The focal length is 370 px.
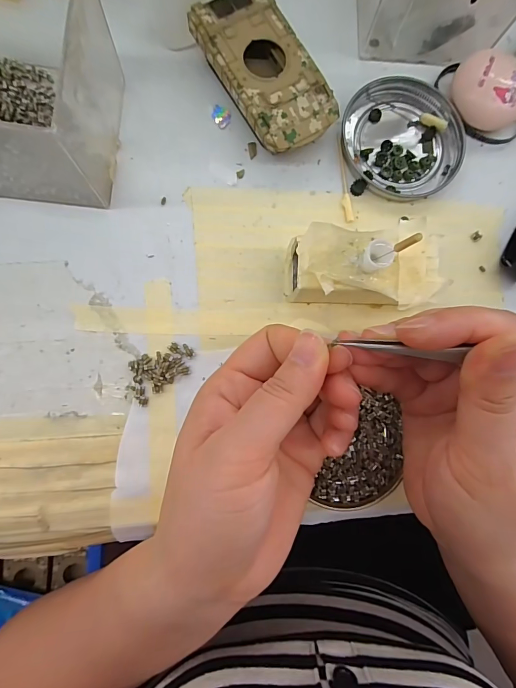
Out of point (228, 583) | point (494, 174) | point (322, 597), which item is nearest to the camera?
point (228, 583)

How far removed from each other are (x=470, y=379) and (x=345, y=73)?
0.225m

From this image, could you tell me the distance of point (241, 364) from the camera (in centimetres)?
17.0

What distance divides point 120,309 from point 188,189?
84 millimetres

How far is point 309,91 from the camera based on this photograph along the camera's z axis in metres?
0.218

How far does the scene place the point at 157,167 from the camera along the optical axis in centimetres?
23.1

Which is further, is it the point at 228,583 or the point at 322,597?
the point at 322,597

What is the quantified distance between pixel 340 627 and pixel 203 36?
0.387m

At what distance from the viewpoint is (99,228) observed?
225mm

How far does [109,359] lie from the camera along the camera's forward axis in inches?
8.58

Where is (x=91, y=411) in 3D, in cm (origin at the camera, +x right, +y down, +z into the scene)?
(-9.4, 3.8, 21.5)

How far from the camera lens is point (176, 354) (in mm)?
217

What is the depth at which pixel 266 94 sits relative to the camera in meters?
0.214

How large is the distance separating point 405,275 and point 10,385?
226mm

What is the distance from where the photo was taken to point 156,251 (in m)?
0.226

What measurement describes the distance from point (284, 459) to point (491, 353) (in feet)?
0.326

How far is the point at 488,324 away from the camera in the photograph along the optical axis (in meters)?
0.127

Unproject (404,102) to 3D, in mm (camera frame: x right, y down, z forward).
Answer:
(97, -159, 245)

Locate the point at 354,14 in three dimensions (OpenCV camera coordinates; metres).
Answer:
(0.065, -0.223, 0.252)

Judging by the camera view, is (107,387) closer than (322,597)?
Yes

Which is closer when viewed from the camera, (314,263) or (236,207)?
(314,263)

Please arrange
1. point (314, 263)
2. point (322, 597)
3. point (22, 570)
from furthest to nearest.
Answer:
1. point (22, 570)
2. point (322, 597)
3. point (314, 263)

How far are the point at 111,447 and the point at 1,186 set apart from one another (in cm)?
15.8
